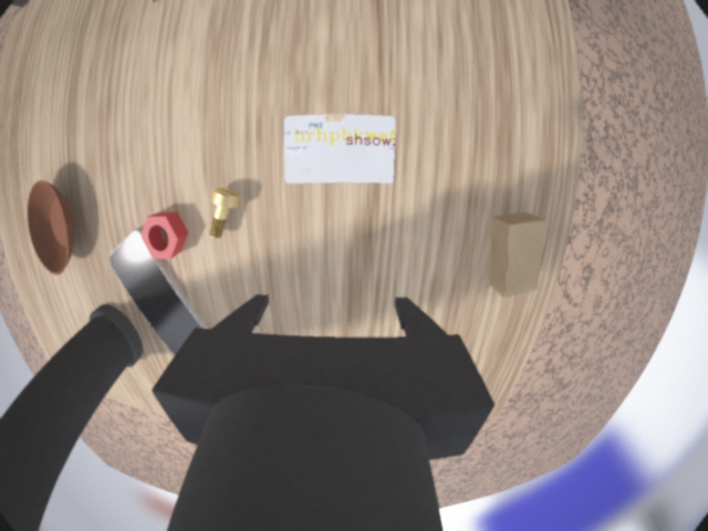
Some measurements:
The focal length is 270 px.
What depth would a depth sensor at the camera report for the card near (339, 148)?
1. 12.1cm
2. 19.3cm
2. 19.3cm
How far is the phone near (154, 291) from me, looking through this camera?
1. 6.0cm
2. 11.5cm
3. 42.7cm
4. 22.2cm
4. 22.2cm
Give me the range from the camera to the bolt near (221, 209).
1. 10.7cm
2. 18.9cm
2. 18.9cm
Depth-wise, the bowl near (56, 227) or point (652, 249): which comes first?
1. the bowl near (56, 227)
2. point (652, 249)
1. the bowl near (56, 227)
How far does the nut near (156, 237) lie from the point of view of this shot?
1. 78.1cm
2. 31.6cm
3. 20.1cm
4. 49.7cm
3. 20.1cm
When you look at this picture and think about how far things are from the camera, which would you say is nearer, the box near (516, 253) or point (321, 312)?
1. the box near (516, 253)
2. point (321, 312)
1. the box near (516, 253)
